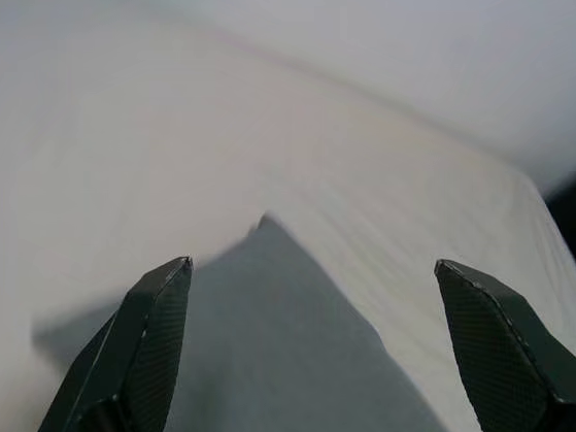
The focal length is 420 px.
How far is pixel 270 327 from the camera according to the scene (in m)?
0.324

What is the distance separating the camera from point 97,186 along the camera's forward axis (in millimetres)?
456

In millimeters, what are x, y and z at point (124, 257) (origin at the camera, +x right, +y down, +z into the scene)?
(-163, 41, 409)

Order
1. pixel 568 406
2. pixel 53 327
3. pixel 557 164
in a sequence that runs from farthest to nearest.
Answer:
pixel 557 164, pixel 53 327, pixel 568 406

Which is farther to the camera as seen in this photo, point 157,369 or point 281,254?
point 281,254

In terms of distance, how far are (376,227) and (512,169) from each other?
1.421ft

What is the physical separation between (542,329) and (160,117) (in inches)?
22.21

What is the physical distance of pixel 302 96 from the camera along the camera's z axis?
0.768 metres

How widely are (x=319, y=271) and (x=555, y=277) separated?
467 mm

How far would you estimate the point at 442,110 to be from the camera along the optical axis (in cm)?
86.5

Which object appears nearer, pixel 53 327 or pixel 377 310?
pixel 53 327

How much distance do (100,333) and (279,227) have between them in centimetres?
42.8

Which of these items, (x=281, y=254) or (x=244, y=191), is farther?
(x=244, y=191)

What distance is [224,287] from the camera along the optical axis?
0.335 metres

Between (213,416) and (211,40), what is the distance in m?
0.694

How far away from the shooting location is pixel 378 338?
17.00 inches

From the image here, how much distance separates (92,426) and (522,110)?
0.977 metres

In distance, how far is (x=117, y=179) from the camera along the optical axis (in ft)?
1.549

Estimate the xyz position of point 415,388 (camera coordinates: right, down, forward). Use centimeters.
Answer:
(12.5, 16.9, 41.0)

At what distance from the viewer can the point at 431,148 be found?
80.5cm

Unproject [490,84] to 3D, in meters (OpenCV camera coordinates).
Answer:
(0.402, -0.262, 0.829)

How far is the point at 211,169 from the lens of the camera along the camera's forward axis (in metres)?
0.540

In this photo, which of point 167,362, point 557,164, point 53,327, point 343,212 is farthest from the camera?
point 557,164
